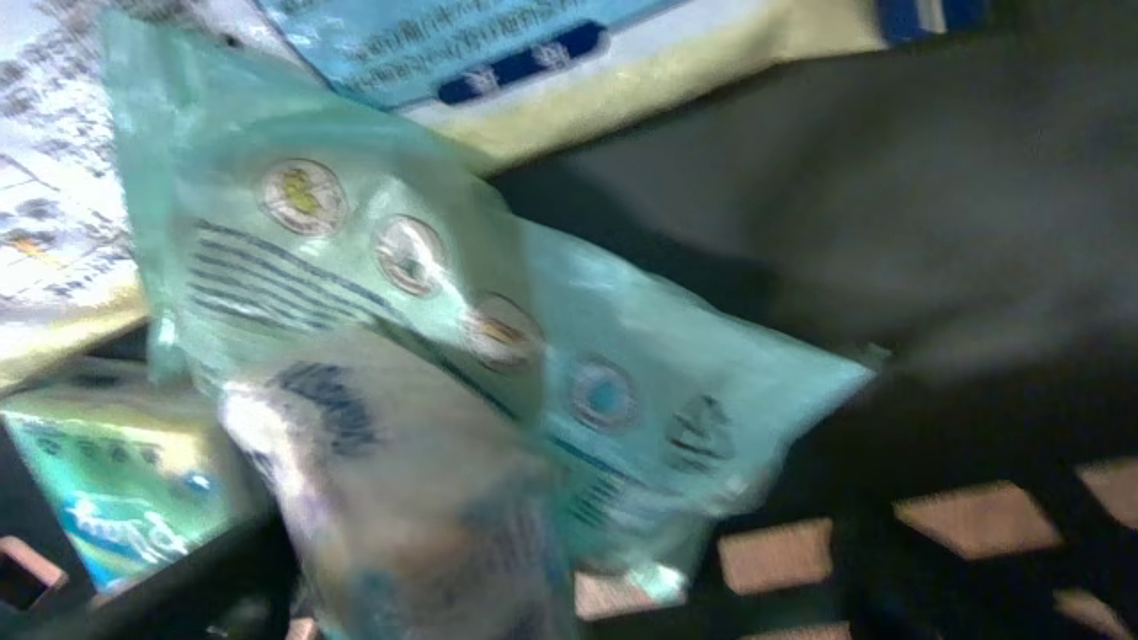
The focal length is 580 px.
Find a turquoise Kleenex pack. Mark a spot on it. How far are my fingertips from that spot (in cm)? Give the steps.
Where the fingertips would meet: at (565, 525), depth ≈ 9.5 cm
Turquoise Kleenex pack: at (317, 219), depth ≈ 9.1 cm
Forward = object depth - fingertip depth = 9.1 - 9.5 = -0.4 cm
Right of the fingertips ≈ -3.9 cm
Down from the fingertips ≈ -5.0 cm
Straight-line distance = sqrt(forward^2 + right^2 + down^2) = sqrt((-0.4)^2 + (-3.9)^2 + (-5.0)^2) = 6.4 cm
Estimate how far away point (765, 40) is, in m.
0.084
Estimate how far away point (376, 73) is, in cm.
8.5
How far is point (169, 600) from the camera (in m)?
0.063
